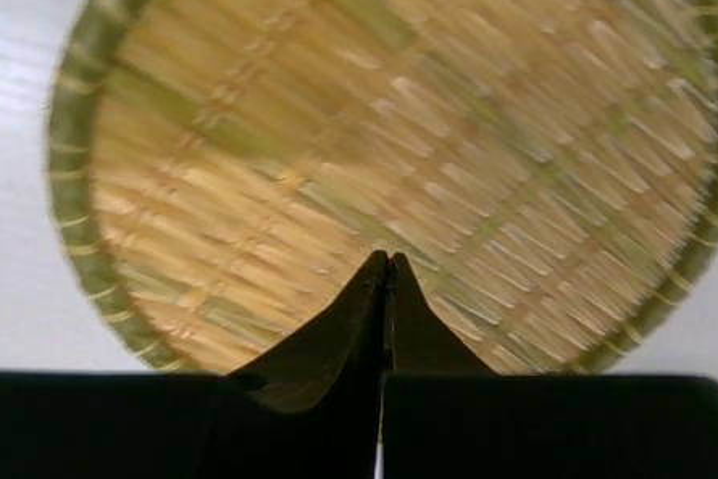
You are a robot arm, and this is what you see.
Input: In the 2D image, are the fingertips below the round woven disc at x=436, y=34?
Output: yes
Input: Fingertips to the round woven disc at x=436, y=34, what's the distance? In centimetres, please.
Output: ~5.5 centimeters
